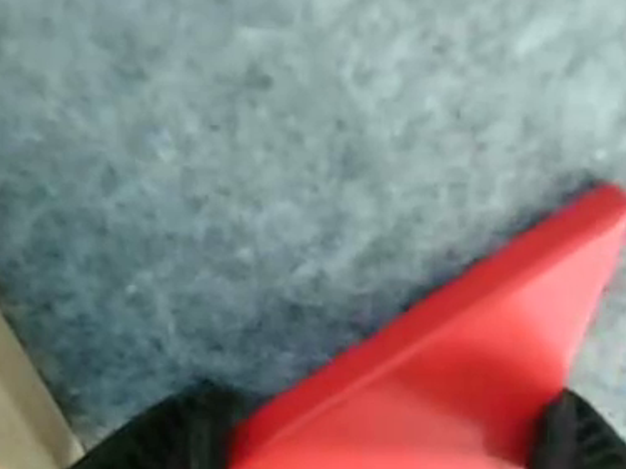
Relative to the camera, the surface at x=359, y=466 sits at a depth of 0.112 meters.
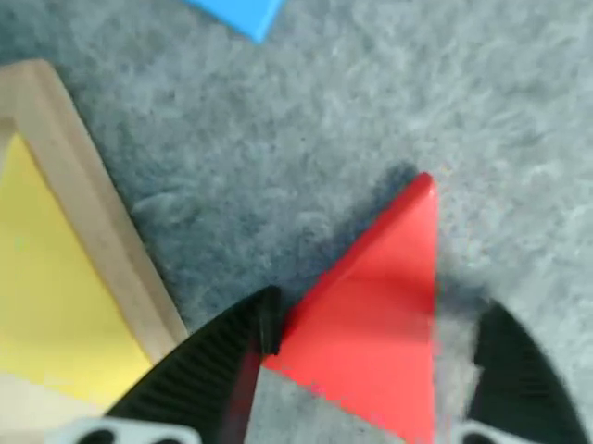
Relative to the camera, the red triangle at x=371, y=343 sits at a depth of 0.115 meters.
